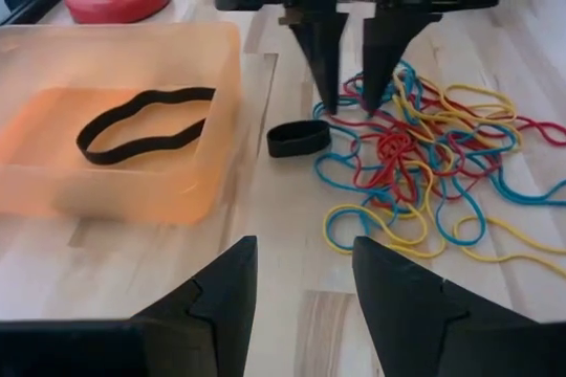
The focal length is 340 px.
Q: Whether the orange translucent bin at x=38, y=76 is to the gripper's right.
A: No
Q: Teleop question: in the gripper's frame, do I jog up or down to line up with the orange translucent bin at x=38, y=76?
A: up
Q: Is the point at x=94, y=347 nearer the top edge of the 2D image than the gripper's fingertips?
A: No
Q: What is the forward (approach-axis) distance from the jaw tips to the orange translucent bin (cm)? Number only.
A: 28.6
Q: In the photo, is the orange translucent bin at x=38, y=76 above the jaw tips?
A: Yes
